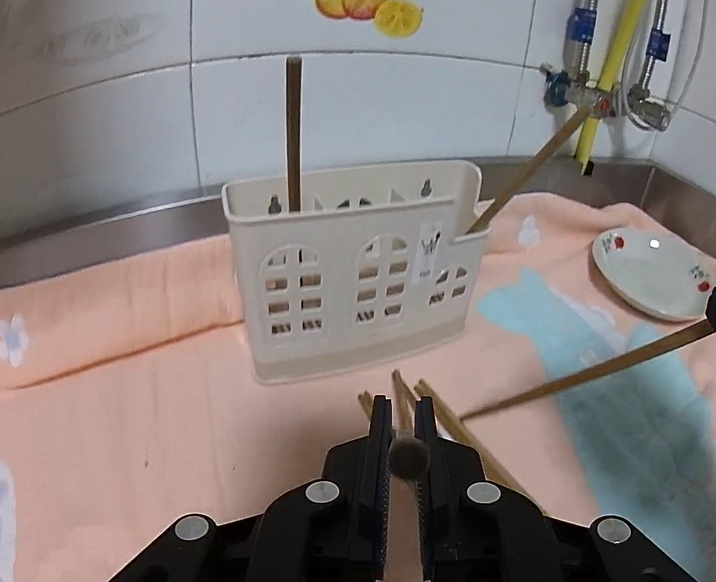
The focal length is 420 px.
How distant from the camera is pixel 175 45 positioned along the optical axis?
0.262m

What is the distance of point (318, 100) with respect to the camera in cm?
33.5

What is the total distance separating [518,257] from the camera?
0.474m

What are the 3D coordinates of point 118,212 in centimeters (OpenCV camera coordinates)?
(-19.8, -6.4, 30.3)

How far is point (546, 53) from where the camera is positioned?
378 millimetres

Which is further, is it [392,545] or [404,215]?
[404,215]

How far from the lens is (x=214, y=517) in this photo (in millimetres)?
226

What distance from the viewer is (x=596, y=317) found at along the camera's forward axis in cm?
39.7

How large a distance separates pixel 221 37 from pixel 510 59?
0.283m

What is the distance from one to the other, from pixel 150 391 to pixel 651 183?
71.2 centimetres

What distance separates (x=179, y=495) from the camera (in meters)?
0.234

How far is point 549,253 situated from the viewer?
480 millimetres

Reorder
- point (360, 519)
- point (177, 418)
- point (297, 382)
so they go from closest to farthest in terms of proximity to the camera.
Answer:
point (360, 519) < point (177, 418) < point (297, 382)

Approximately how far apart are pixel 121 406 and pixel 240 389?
10.1 cm

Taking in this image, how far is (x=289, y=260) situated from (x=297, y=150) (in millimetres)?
76

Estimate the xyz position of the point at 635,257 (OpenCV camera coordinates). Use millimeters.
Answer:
(367, -48, 474)

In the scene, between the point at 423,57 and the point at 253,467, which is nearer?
the point at 253,467
